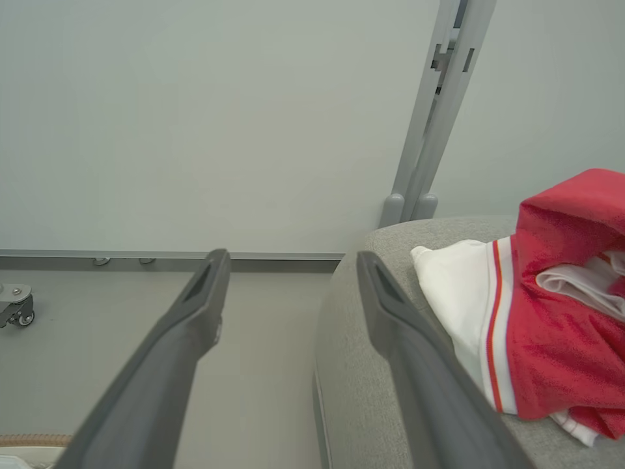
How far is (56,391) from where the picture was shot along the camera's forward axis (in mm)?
488

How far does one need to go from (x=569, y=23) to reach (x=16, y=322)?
1085 millimetres

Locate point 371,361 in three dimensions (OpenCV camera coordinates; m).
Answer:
(0.051, 0.110, 0.282)

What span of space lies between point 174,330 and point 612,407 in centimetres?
22.2

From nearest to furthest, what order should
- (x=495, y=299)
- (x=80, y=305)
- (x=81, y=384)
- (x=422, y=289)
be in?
(x=495, y=299), (x=422, y=289), (x=81, y=384), (x=80, y=305)

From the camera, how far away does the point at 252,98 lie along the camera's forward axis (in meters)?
0.52

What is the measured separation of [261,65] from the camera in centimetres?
48.9

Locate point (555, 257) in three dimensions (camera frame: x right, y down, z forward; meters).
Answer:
(0.152, 0.015, 0.212)

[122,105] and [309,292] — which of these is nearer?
[122,105]

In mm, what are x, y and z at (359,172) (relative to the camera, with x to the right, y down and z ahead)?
(89, -118, 620)

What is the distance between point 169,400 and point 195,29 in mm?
528

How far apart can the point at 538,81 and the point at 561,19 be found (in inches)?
3.61

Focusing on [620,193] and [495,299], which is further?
[495,299]

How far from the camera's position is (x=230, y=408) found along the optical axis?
51.0 centimetres

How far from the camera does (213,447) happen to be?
461 mm

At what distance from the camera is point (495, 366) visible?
0.658 feet

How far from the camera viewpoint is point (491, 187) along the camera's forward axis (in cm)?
67.4

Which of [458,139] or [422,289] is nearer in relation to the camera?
[422,289]

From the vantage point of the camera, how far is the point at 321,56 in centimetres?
49.4

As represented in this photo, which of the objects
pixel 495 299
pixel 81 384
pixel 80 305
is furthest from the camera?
pixel 80 305

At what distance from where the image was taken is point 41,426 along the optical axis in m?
0.44

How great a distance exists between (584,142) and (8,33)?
3.252 ft

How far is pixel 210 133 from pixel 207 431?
485 millimetres
